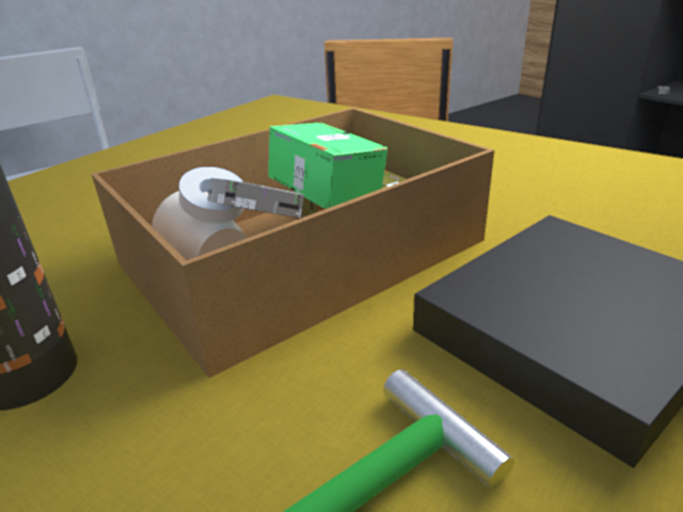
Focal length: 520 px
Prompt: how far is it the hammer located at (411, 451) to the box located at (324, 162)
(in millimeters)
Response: 304 millimeters.

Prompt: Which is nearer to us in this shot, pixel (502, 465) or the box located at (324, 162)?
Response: Pixel (502, 465).

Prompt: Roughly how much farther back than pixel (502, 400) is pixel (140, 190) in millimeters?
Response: 191 millimeters.

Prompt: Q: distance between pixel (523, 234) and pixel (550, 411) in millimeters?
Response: 225 millimeters.

